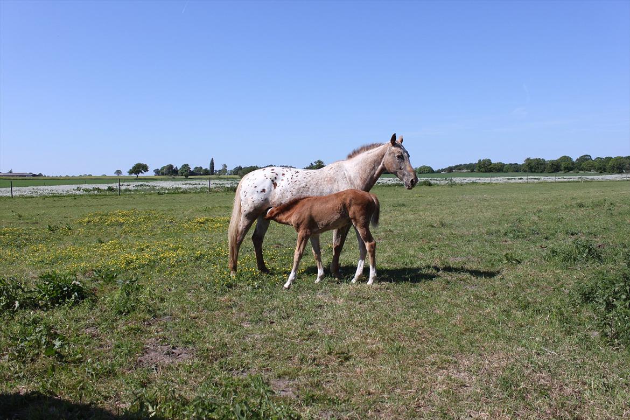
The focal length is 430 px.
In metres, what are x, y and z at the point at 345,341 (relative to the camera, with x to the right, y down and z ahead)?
(0.37, 1.60, 5.22)

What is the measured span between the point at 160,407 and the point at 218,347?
53.8 inches

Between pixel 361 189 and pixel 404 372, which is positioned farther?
pixel 361 189

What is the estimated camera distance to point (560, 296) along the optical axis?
21.7 ft

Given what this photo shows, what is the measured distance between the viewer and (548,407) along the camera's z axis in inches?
146

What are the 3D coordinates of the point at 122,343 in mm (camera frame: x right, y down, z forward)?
(-2289, 1585, 5098)

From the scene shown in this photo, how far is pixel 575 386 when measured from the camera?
13.2ft

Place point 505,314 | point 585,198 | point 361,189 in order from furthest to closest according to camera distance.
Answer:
1. point 585,198
2. point 361,189
3. point 505,314

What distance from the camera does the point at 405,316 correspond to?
6.03m

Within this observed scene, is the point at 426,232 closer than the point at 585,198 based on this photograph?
Yes

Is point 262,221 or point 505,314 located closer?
point 505,314

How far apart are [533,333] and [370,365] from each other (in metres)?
2.23

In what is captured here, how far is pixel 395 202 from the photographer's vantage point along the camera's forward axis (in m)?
26.5

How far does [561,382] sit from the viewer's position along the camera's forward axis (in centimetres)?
411

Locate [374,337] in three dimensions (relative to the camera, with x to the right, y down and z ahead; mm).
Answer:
(736, 1582, 5305)

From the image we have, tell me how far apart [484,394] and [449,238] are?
361 inches

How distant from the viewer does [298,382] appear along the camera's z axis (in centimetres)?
427

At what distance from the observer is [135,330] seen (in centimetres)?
557

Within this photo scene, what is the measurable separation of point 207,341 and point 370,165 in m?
4.89

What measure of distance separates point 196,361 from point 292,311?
1870 millimetres

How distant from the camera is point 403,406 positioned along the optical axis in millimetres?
3805

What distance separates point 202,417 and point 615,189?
44.0 m

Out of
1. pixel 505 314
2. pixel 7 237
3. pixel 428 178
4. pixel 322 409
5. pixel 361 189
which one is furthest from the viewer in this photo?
pixel 428 178
